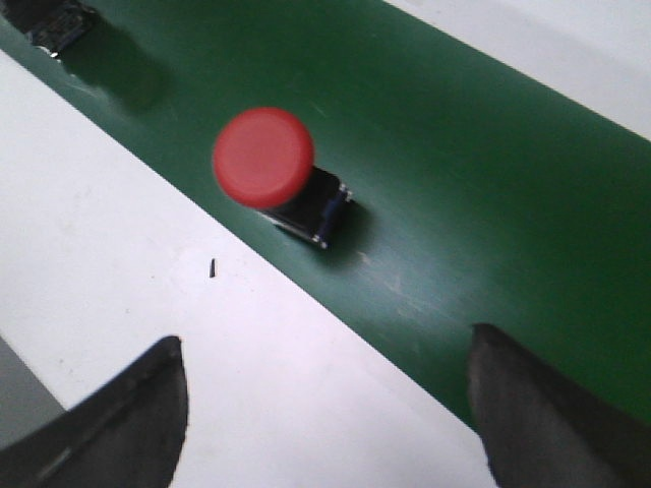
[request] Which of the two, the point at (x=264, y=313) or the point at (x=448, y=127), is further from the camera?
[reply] the point at (x=264, y=313)
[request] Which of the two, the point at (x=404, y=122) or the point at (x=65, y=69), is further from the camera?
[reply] the point at (x=65, y=69)
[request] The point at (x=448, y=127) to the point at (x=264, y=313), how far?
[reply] 159 mm
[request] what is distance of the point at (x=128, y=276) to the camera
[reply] 344 mm
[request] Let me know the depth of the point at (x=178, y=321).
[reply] 329 mm
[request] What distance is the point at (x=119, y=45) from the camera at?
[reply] 305 mm
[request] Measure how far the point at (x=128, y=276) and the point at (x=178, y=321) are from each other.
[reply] 50 mm
